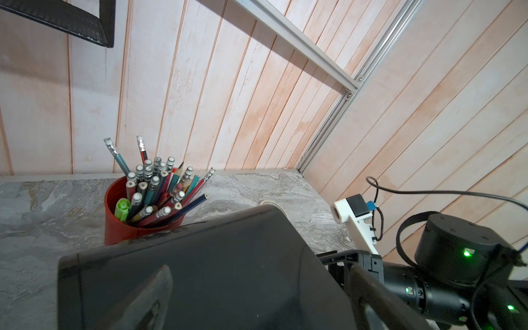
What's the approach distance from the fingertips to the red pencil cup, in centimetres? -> 9.0
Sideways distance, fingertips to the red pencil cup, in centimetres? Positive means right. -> -15.3
